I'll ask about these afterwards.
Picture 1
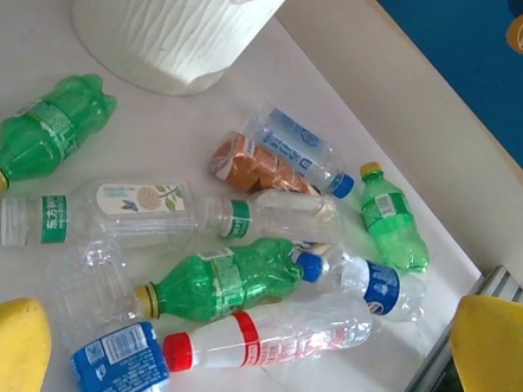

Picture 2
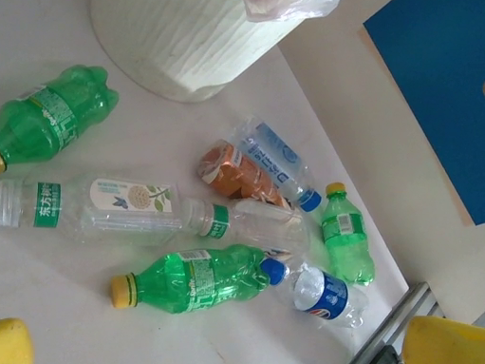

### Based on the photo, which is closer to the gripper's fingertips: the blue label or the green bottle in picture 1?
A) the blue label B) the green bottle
A

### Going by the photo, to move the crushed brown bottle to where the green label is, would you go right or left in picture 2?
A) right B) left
B

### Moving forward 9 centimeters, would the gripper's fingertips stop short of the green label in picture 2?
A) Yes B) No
A

